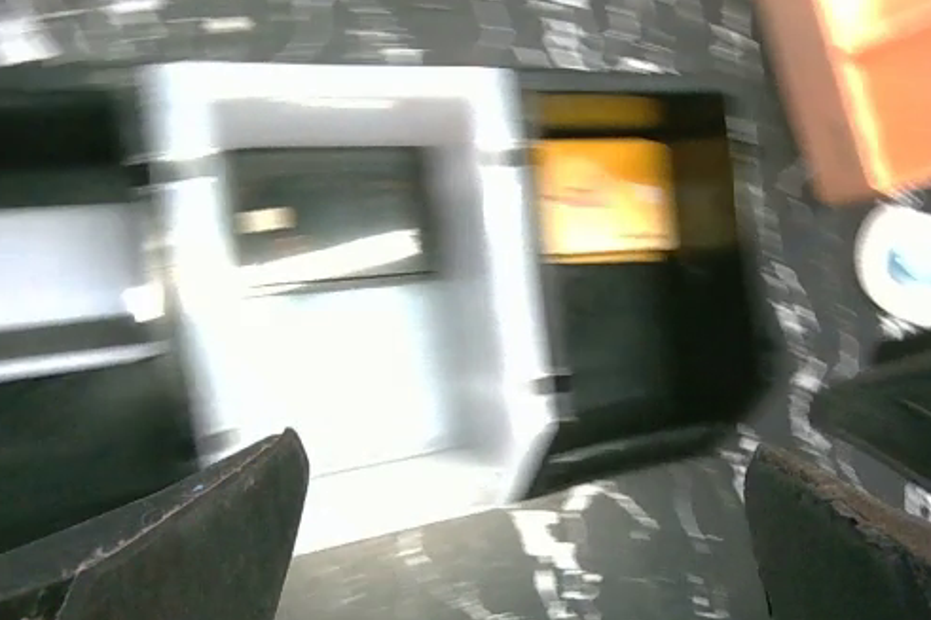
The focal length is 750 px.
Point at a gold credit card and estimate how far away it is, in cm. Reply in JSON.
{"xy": [605, 186], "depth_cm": 37.0}
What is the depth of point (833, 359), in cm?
46.0
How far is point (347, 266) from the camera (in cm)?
33.8
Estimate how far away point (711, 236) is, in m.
0.37
